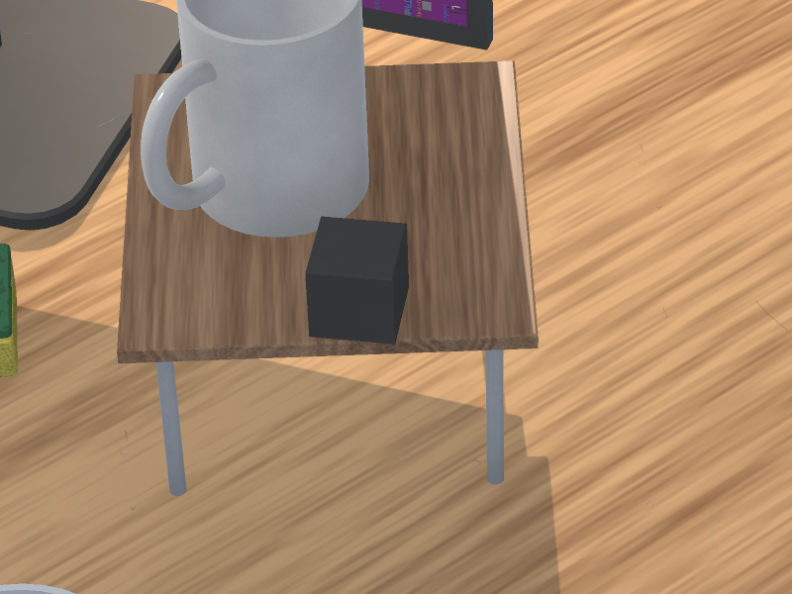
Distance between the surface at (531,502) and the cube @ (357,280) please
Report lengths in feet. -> 0.5 ft.
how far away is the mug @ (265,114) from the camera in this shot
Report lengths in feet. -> 4.0 ft.
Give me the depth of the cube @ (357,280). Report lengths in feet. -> 3.9 ft.
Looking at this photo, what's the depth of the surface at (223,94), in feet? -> 4.0 ft.
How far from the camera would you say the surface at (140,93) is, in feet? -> 4.4 ft.
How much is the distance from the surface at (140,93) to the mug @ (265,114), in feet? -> 0.4 ft.
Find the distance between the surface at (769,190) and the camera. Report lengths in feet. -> 4.7 ft.
